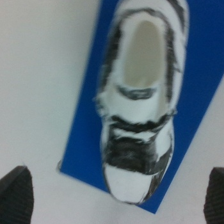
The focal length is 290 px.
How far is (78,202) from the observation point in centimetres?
30.4

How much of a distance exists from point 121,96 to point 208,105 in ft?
0.290

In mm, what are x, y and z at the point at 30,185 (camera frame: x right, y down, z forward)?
(-33, 30, 118)

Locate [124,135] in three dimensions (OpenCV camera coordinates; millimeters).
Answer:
(8, 16, 193)

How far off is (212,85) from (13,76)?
17.3 centimetres

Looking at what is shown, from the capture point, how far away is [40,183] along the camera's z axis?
30.7cm

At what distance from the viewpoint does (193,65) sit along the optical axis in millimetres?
223

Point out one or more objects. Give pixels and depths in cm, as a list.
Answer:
- mat (205, 86): 22.8 cm

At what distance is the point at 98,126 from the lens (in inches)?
10.09

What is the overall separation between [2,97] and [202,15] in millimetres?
191

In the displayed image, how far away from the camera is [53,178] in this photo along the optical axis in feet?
0.984

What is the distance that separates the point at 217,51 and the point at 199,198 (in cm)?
13.7

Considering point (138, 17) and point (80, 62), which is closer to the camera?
point (138, 17)

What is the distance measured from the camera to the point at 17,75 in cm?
26.2

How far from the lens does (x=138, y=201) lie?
215mm

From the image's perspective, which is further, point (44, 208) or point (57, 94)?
point (44, 208)

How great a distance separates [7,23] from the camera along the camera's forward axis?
244mm

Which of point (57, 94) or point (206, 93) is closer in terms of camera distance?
point (206, 93)
